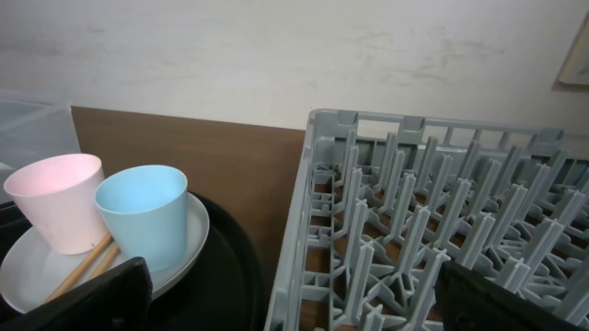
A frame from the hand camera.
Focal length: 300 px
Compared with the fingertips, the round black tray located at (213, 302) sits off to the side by 71 millimeters left.
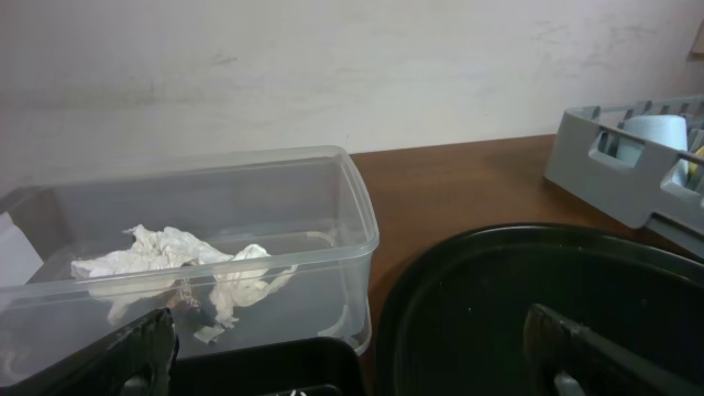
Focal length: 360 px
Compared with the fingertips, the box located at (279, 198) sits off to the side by 82 millimeters left.
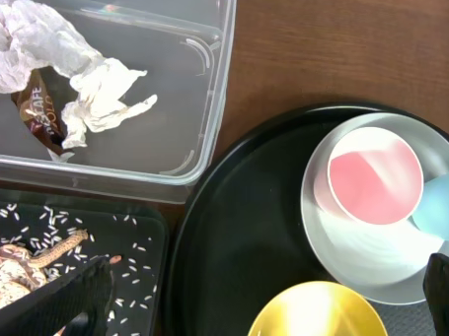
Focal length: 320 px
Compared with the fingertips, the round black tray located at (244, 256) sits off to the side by 26 millimeters left.
